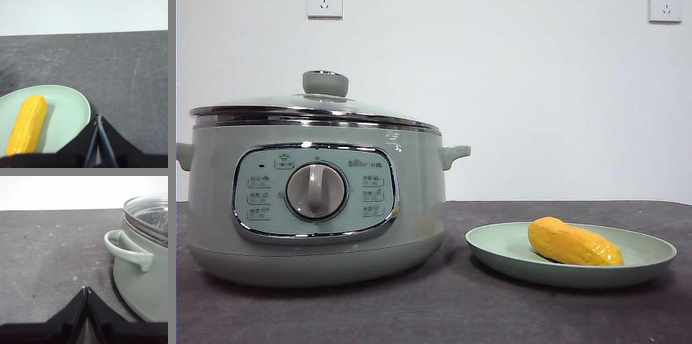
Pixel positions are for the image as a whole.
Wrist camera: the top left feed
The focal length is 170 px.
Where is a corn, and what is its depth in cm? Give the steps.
Position in the image: (27, 124)
Edges: (15, 122), (40, 130)
Size in the image = sqrt((40 - 15)^2 + (130 - 122)^2) = 26 px
Real size ≈ 3.9 cm
Depth = focal length * real size / size in the image = 170 * 3.9 / 26 = 25.5 cm
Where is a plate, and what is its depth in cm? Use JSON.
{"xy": [69, 107], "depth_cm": 32.7}
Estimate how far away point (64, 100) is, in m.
0.342
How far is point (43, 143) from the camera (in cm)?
26.4
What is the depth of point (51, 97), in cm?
35.2
